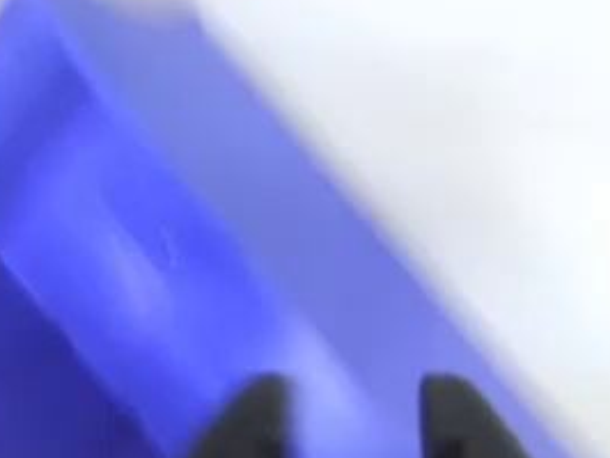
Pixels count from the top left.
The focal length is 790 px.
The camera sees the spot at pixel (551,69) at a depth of 20.2 cm.
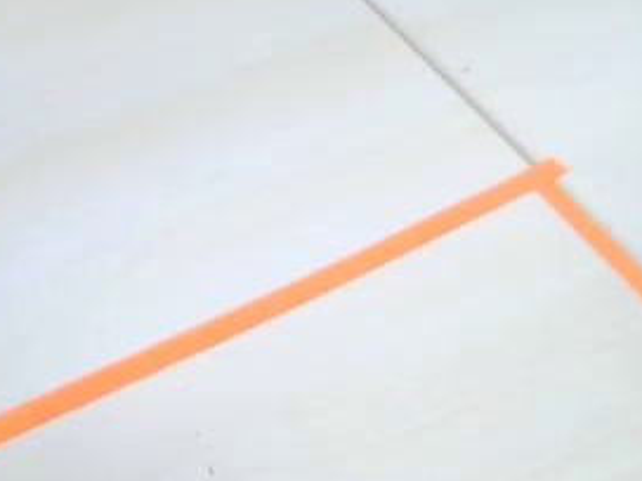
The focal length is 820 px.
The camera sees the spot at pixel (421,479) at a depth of 24.7 cm.
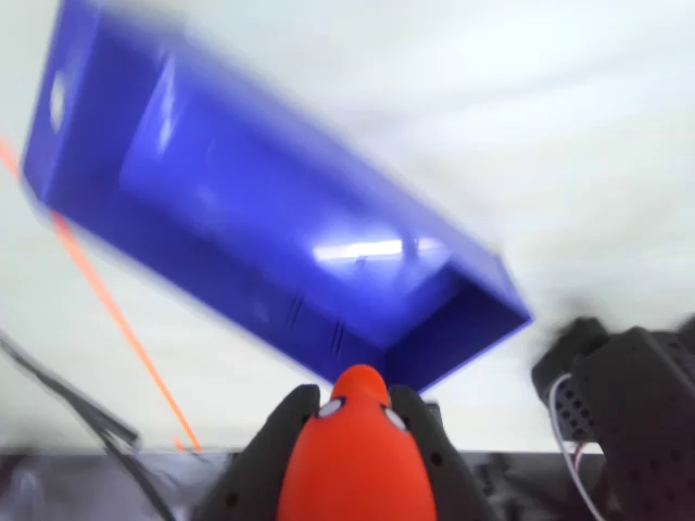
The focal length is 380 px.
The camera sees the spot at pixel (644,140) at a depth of 20.1 cm.
